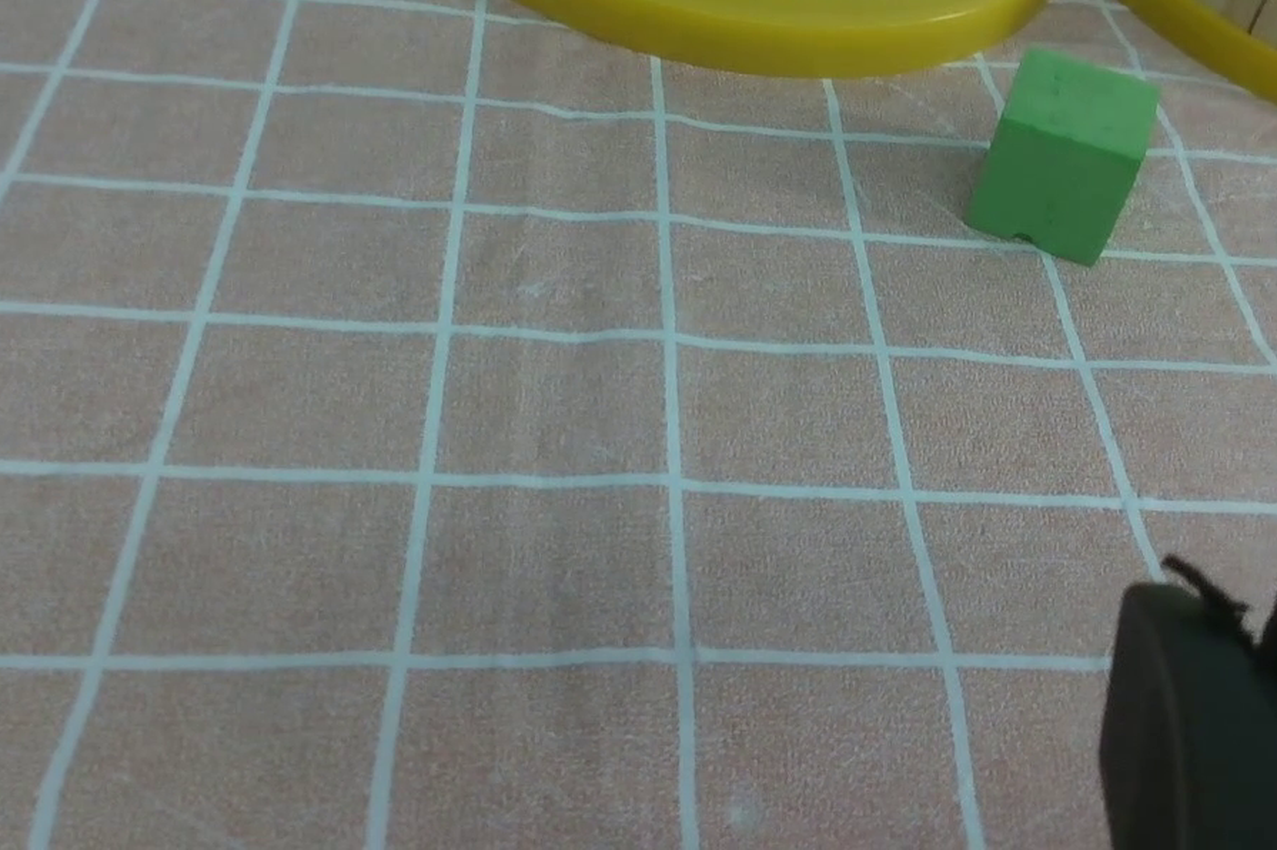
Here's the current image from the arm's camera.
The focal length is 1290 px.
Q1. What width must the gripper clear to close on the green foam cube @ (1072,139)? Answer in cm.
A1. Roughly 3.3 cm.

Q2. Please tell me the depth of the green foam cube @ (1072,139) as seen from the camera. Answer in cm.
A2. Roughly 28.9 cm from the viewpoint.

